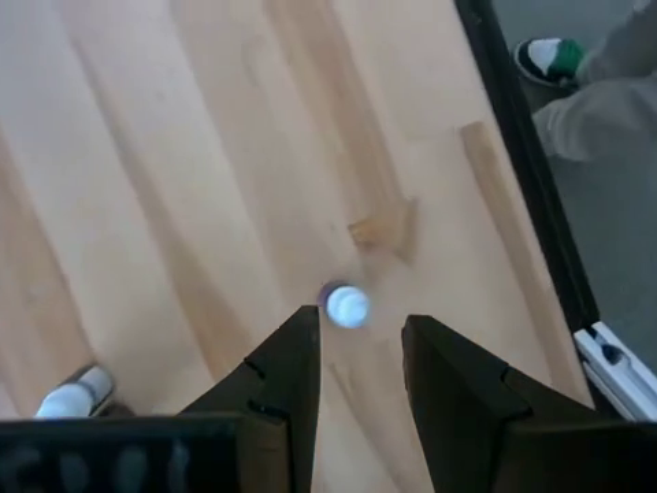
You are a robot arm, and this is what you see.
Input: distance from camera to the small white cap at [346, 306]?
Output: Roughly 19.1 cm.
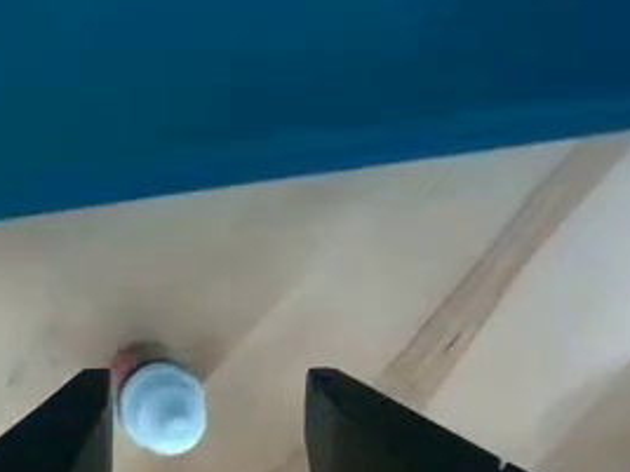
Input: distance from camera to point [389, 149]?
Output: Roughly 20.6 cm.
